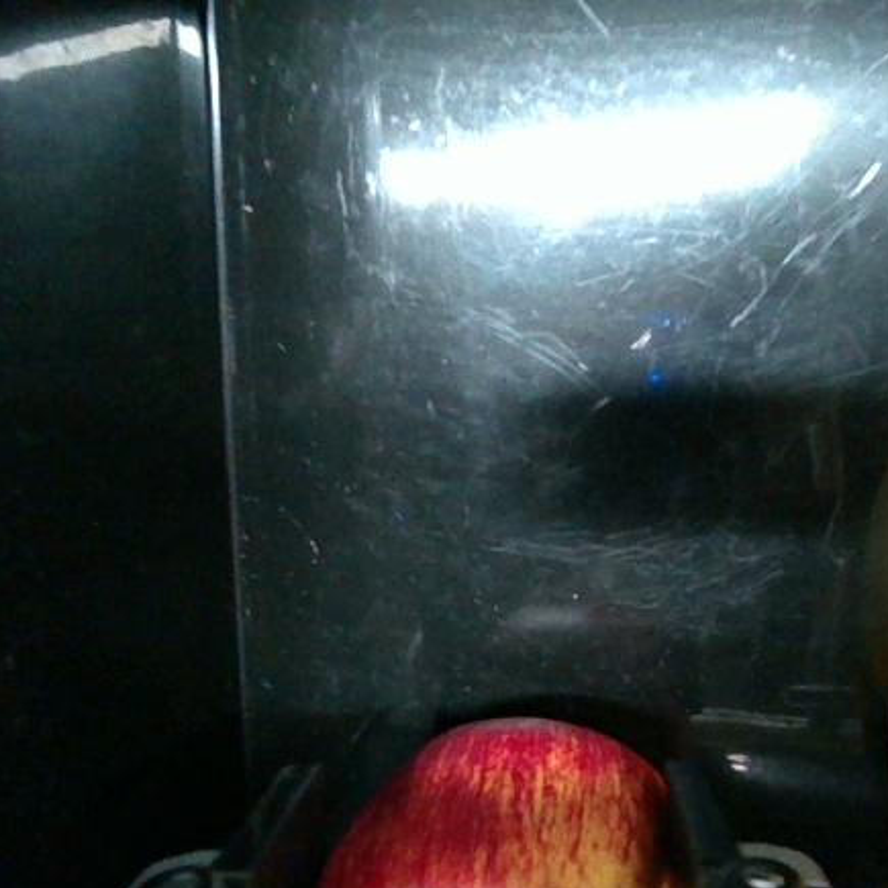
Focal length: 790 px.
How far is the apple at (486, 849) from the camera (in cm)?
13.7
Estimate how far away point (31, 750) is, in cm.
13.1
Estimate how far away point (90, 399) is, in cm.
13.6
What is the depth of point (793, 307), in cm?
15.0
